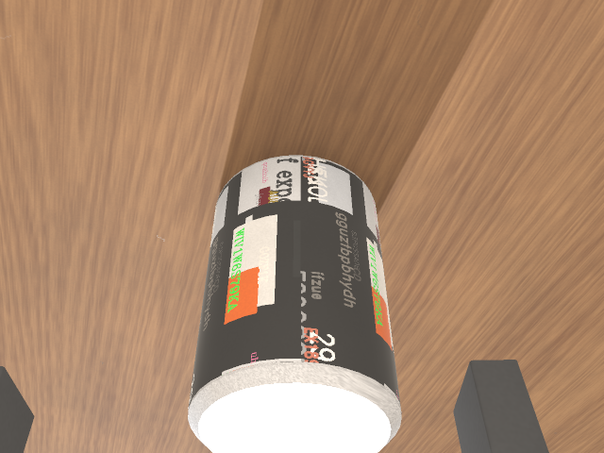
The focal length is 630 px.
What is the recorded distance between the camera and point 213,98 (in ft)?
0.823

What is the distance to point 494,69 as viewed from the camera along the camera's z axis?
242 mm

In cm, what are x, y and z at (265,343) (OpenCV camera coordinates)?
(-1.2, 3.7, 20.1)

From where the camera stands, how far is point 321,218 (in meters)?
0.241

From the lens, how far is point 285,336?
20.1cm

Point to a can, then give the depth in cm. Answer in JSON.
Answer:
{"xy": [294, 316], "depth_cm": 20.7}

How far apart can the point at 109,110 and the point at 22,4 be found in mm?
50

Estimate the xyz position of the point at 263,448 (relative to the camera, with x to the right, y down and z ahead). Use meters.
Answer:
(-0.014, 0.079, 0.226)

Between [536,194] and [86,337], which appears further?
[86,337]

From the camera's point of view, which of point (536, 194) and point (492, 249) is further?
point (492, 249)

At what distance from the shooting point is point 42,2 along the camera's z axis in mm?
222

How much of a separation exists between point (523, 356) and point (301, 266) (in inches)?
8.48

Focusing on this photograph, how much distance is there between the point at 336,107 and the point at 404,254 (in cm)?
9.5

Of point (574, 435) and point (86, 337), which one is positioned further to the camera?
point (574, 435)

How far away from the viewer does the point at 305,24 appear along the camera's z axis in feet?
0.750

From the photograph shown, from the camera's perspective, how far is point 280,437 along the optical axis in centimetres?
22.0

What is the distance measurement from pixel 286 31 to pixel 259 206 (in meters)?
0.066

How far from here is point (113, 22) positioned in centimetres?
22.8
